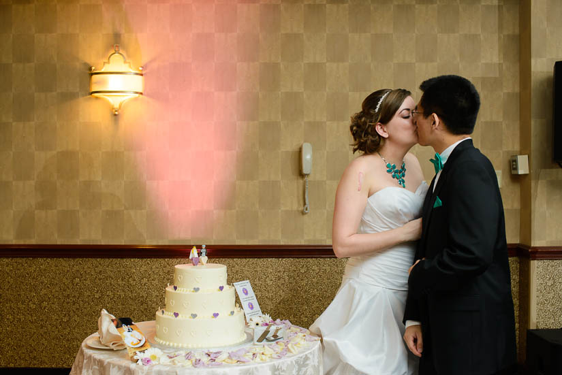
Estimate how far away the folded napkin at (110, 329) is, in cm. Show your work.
Opposite edges: (101, 309), (116, 349)
Real span ≈ 18.4 cm
Apparent span = √((116 - 101)² + (349 - 309)²) = 43 px
Focal length ≈ 570 px
Depth = focal length · real span / apparent span = 570 · 18.4 / 43 = 243.9 cm
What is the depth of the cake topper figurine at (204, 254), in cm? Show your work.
Opposite edges: (203, 244), (204, 264)
Real span ≈ 9.5 cm
Apparent span = √((204 - 203)² + (264 - 244)²) = 20 px
Depth = focal length · real span / apparent span = 570 · 9.5 / 20 = 270.8 cm
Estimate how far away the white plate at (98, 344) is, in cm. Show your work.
Opposite edges: (86, 339), (122, 349)
Real span ≈ 16.8 cm
Apparent span = √((122 - 86)² + (349 - 339)²) = 37 px
Depth = focal length · real span / apparent span = 570 · 16.8 / 37 = 258.8 cm
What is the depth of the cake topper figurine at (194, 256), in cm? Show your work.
Opposite edges: (192, 246), (196, 265)
Real span ≈ 8.9 cm
Apparent span = √((196 - 192)² + (265 - 246)²) = 19 px
Depth = focal length · real span / apparent span = 570 · 8.9 / 19 = 267.0 cm
